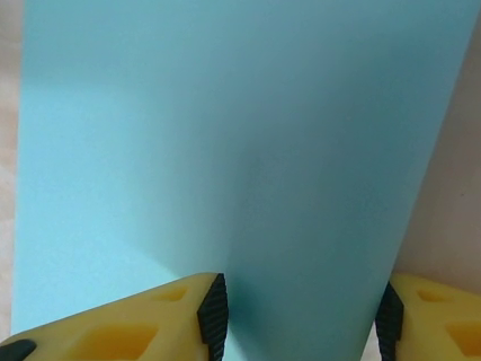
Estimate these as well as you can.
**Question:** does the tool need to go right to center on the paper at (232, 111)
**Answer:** No.

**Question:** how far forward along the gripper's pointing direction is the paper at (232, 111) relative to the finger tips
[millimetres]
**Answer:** The forward distance from the fingertips along the gripper's pointing direction to the paper at (232, 111) is 17 mm.

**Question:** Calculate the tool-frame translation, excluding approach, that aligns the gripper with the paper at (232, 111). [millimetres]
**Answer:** The in-plane displacement from the gripper axis to the paper at (232, 111) amounts to 15 mm left and 35 mm up.

